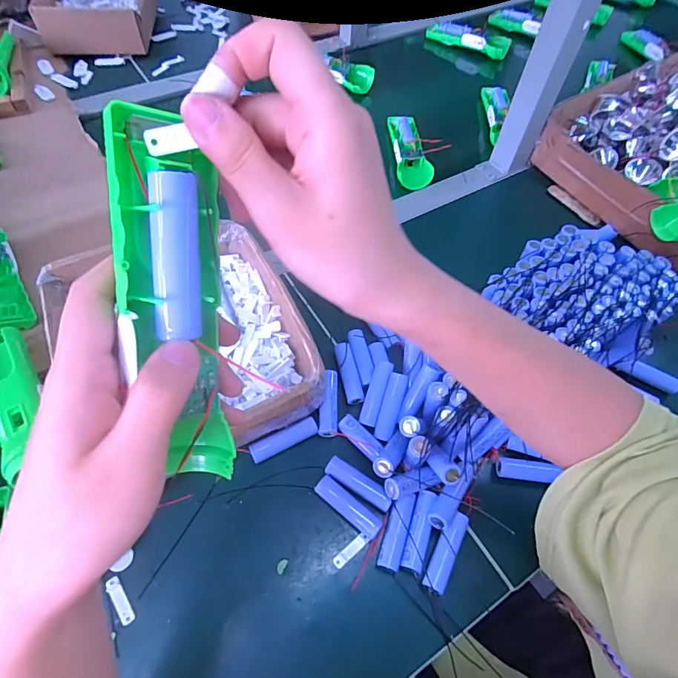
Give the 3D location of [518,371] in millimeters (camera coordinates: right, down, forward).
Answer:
(98, 17, 235)

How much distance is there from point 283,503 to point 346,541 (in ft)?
0.210

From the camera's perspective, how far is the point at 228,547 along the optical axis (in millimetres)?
374

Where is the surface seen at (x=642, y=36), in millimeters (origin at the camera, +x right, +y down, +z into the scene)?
(604, -603, 865)

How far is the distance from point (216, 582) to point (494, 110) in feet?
2.501

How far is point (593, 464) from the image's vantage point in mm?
274

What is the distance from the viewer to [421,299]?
197 mm

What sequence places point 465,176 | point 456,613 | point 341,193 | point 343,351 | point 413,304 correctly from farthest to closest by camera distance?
point 465,176, point 343,351, point 456,613, point 413,304, point 341,193

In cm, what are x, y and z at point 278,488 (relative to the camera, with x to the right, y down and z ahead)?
(-5.5, 13.6, 39.5)

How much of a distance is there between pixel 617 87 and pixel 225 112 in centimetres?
79.7

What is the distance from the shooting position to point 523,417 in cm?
27.2

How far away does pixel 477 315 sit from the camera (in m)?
0.217

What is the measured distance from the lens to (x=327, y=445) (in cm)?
41.6

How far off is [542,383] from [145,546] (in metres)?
0.339

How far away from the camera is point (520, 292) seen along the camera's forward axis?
17.73 inches

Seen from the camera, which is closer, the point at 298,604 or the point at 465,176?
the point at 298,604

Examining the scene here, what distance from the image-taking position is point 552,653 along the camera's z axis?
0.446 meters

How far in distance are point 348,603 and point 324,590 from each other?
0.022 m

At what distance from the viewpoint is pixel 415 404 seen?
0.421 metres

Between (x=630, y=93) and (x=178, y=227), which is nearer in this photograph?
(x=178, y=227)

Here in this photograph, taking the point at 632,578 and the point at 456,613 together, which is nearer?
the point at 632,578

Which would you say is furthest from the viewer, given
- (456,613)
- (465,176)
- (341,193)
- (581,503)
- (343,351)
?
(465,176)

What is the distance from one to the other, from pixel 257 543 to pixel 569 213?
0.593 metres
